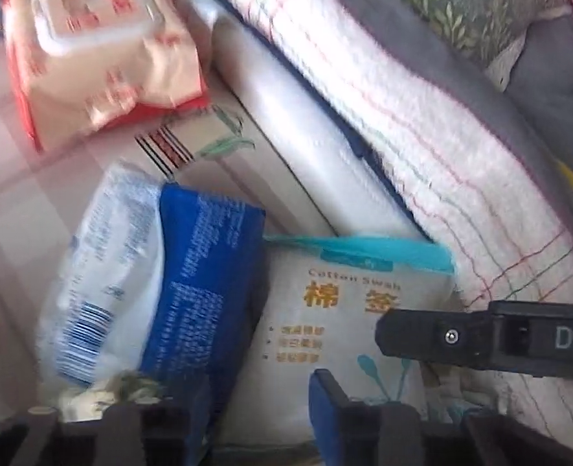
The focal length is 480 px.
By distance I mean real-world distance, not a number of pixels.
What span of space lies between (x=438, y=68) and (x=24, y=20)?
0.883 feet

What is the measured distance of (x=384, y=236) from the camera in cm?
26.7

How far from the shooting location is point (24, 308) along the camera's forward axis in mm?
225

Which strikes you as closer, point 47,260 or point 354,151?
point 47,260

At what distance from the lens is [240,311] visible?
21.1 centimetres

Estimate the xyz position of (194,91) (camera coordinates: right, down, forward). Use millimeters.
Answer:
(-56, -88, 290)

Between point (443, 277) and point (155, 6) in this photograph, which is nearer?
point (443, 277)

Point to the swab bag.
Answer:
(340,336)

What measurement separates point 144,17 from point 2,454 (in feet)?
0.916

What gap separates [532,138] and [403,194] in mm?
94

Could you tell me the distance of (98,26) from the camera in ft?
0.890

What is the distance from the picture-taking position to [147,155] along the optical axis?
29.3 centimetres

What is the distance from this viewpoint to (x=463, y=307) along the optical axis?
9.83 inches

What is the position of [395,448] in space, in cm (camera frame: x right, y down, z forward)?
(2.0, 3.8, 8.0)

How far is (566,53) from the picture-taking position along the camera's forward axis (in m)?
0.450

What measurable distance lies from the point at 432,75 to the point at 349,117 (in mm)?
58

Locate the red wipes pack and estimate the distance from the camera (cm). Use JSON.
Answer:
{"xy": [100, 38], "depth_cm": 26.4}

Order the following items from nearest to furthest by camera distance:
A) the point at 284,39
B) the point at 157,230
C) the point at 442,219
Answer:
the point at 157,230
the point at 442,219
the point at 284,39

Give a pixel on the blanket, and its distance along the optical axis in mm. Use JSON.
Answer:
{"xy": [385, 84], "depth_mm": 273}

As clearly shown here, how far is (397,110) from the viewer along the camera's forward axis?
0.269m
